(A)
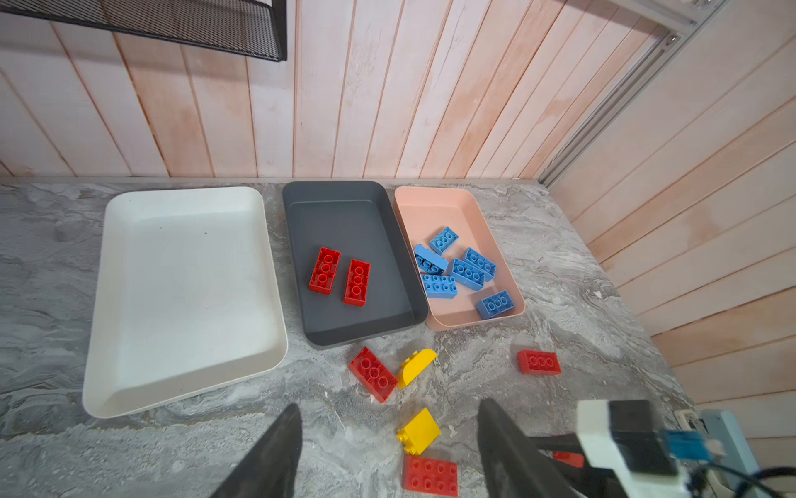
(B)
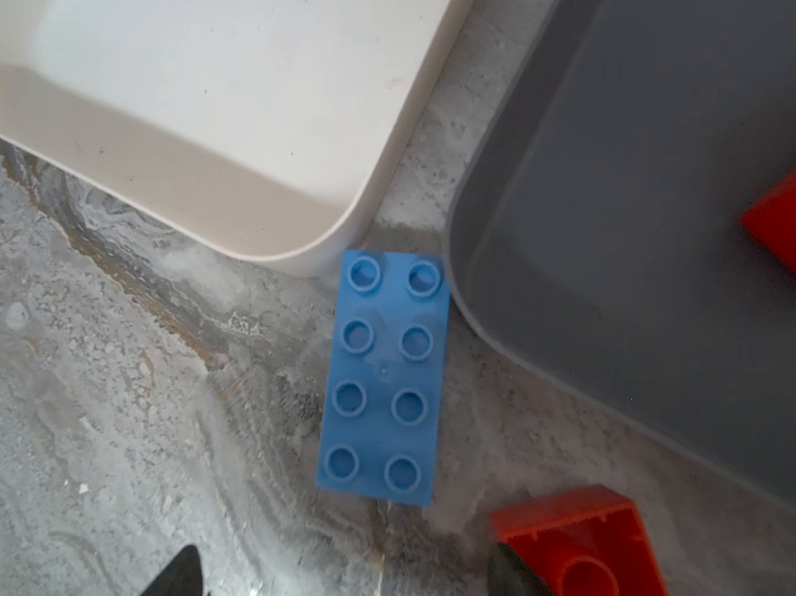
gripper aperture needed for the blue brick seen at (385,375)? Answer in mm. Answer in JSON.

{"value_mm": 31}

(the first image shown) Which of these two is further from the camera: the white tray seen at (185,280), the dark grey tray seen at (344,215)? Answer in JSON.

{"value": "dark grey tray"}

